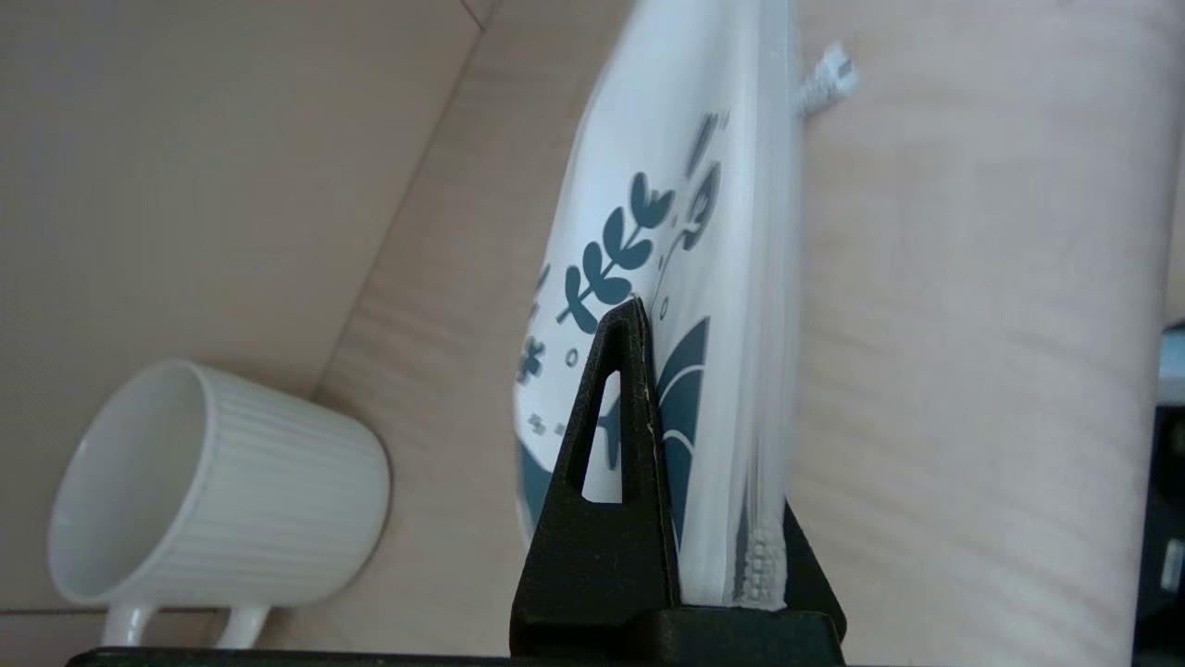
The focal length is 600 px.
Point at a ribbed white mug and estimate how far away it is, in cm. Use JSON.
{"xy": [219, 508], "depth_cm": 22.1}
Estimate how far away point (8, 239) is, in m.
0.236
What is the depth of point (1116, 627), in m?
0.176
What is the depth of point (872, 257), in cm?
23.3
